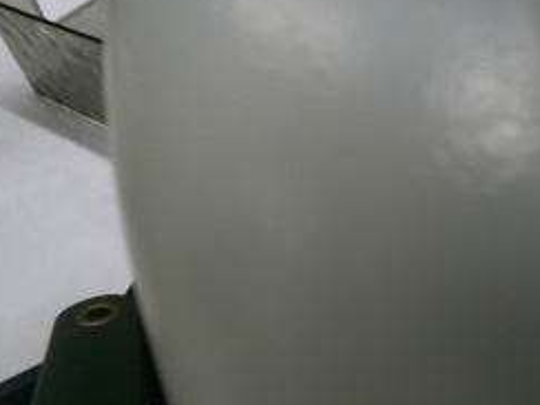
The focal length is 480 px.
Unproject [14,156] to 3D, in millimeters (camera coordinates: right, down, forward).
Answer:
(-161, -30, 319)

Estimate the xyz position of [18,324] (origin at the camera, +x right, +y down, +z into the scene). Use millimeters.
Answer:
(-122, 59, 245)

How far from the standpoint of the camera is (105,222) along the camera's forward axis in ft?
0.919

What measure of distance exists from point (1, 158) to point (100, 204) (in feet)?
0.272

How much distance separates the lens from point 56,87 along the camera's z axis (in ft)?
1.069

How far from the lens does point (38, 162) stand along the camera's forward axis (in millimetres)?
314

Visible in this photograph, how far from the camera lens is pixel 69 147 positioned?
32.0 cm

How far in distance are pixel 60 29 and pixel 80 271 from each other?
0.129m

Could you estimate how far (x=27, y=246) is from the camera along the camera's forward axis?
27.3cm

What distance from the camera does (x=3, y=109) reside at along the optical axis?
0.347 meters

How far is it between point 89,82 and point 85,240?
0.309ft

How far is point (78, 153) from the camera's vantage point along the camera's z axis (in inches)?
12.44

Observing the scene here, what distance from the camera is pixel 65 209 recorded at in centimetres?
28.8

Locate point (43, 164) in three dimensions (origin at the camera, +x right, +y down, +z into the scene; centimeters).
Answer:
(-14.0, -2.4, 31.2)

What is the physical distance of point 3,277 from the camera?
0.263m
